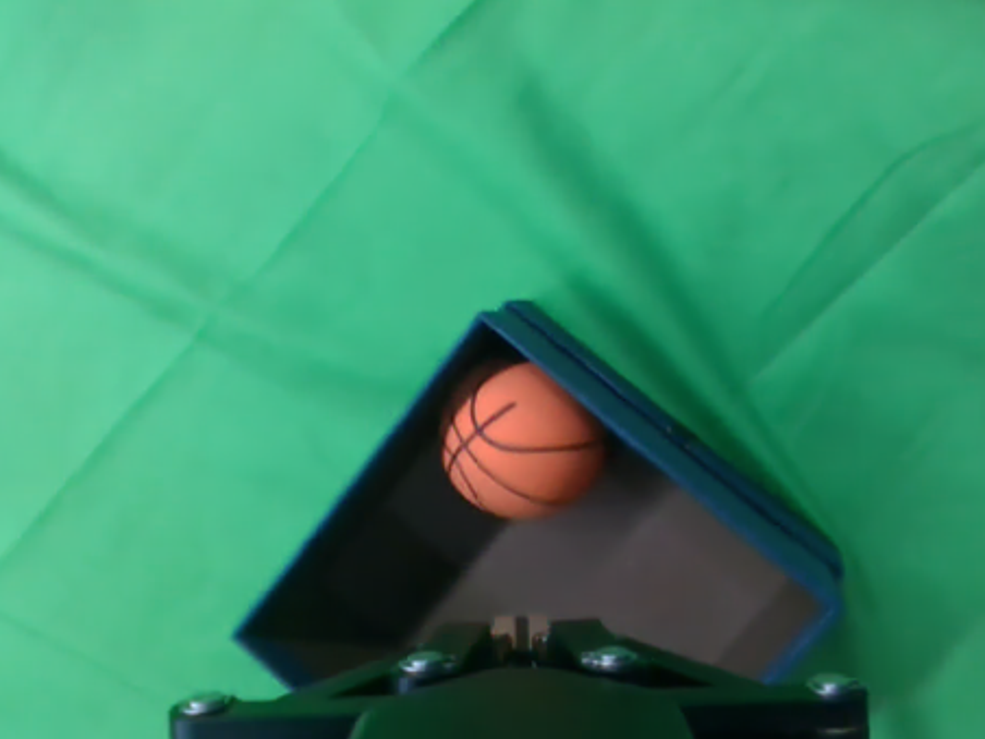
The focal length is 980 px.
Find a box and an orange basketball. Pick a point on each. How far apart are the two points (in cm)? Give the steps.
Box: at (676, 556), depth ≈ 38.4 cm
Orange basketball: at (521, 441), depth ≈ 33.2 cm
Offset across the image ≈ 7.7 cm
Depth offset = 38.4 - 33.2 = 5.2 cm
Straight-line distance = sqrt(offset across the image^2 + depth offset^2) = sqrt(7.7^2 + 5.2^2) = 9.3 cm
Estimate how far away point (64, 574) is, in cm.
44.2
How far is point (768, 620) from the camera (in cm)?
38.1
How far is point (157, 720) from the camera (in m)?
0.439
